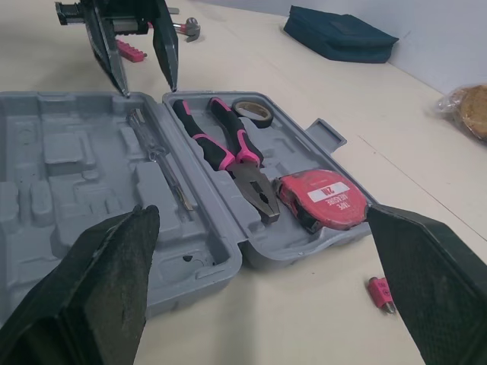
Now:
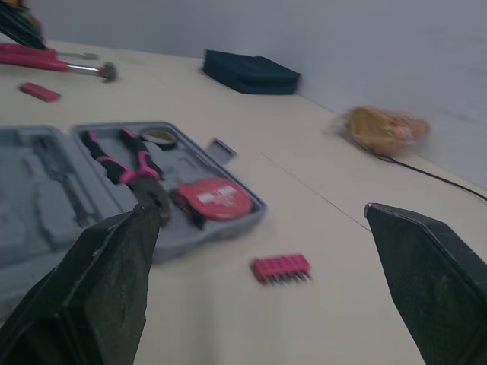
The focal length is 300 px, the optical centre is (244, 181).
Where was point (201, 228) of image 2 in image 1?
[311, 233]
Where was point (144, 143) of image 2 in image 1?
[240, 119]
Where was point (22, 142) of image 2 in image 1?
[115, 111]
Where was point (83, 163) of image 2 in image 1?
[179, 141]
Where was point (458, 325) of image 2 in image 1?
on the gripper
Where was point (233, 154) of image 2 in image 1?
[342, 141]
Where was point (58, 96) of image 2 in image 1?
[145, 56]
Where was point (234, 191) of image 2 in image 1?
[348, 190]
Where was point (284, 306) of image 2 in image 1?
[412, 347]
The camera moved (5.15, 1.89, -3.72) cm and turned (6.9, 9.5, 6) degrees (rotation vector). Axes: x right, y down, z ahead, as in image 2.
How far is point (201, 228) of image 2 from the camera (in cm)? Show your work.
Match in image 1: (311, 233)
Lens distortion: small
Without the rotation = (311, 233) rotated by (-6.9, -9.5, -6) degrees = (268, 265)
Shift in x = 268 - 201 = 67 px
Pixels from centre = 268 - 244 = 24 px
Depth = (focal length · move right - pixels from centre · move ahead) / shift = (300 · 5.15 - 24 · (-3.72)) / 67 = (1545 - (-89.28)) / 67 = 1634.28 / 67 = 24.4 cm
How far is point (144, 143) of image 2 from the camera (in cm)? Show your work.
Match in image 1: (240, 119)
Lens distortion: small
Without the rotation = (240, 119) rotated by (-6.9, -9.5, -6) degrees = (186, 159)
Shift in x = 186 - 144 = 42 px
Pixels from centre = 186 - 244 = -58 px
Depth = (focal length · move right - pixels from centre · move ahead) / shift = (300 · 5.15 - (-58) · (-3.72)) / 42 = (1545 - 215.76) / 42 = 1329.24 / 42 = 31.6 cm
